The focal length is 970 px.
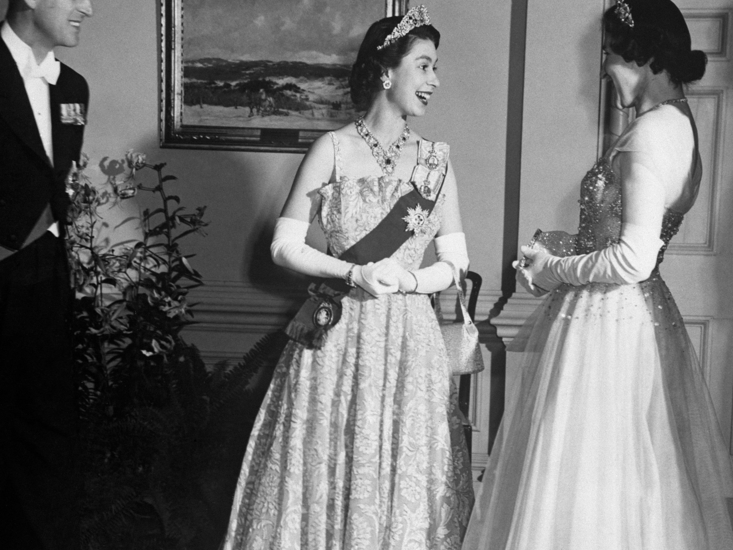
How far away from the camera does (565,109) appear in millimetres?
3512

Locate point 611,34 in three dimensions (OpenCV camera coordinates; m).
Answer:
(0.59, -0.58, 2.28)

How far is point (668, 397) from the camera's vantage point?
2.17 metres

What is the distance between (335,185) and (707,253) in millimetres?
1768

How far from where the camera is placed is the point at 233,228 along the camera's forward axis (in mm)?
3837

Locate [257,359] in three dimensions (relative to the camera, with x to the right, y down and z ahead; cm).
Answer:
(-40, 31, 361)

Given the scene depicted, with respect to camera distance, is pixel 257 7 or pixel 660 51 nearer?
pixel 660 51

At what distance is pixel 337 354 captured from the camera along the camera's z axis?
2491mm

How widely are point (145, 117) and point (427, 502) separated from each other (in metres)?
2.12

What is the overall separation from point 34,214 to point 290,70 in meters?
1.68

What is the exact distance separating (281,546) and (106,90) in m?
2.18

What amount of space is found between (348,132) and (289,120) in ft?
3.92

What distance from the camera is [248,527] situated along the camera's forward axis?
8.13ft

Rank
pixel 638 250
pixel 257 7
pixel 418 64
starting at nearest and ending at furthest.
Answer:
pixel 638 250 < pixel 418 64 < pixel 257 7

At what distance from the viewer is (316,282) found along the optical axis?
2553 mm

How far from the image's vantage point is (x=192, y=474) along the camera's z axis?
3.50 m

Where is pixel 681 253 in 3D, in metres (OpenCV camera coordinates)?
(1.21, -0.08, 3.63)

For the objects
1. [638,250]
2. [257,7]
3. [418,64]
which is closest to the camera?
[638,250]

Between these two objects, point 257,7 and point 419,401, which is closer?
point 419,401

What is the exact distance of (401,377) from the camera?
8.10 feet

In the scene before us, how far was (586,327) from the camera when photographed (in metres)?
2.23

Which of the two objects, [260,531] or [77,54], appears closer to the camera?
[260,531]

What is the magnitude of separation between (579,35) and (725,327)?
1.24m
